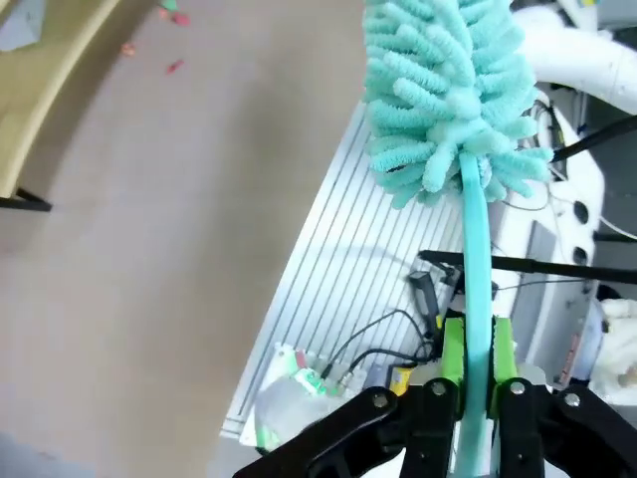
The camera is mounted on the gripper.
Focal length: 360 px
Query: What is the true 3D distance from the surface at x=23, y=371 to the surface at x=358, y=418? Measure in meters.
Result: 0.504 meters
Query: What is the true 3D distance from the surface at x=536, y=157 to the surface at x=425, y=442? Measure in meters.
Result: 0.130 meters
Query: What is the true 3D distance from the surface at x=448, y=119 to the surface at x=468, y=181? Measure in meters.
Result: 0.028 meters
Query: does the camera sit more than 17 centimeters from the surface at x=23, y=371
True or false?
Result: true
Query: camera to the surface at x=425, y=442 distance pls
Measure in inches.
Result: 3.3 inches
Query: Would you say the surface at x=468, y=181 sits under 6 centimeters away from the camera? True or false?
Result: false
